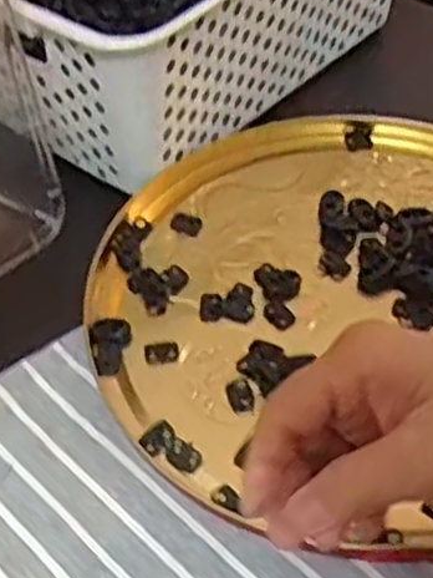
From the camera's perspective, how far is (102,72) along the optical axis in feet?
1.557

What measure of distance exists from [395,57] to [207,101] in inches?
8.57

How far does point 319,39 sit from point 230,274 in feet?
0.665

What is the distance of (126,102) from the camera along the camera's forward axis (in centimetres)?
48.6

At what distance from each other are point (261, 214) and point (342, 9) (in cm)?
17.7

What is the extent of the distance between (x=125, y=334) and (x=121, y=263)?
54 millimetres

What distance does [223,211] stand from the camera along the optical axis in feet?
1.713

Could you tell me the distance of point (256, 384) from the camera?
429 millimetres

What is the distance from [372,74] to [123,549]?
1.426ft

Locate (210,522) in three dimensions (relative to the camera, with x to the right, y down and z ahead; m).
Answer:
(-0.002, 0.106, 0.379)

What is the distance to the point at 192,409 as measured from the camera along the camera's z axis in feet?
1.389

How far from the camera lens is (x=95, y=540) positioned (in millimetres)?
375

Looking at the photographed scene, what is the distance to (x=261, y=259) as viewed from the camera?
0.492 meters

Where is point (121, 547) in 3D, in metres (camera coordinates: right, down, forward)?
(-0.043, 0.116, 0.372)

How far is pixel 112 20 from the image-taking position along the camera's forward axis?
1.952 feet

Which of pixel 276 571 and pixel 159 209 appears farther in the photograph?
pixel 159 209

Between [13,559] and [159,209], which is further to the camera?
[159,209]

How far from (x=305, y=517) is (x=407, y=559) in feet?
0.256

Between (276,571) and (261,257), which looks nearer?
(276,571)

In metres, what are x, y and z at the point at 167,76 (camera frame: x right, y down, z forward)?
(-0.027, -0.112, 0.482)

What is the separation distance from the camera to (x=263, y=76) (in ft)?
1.857
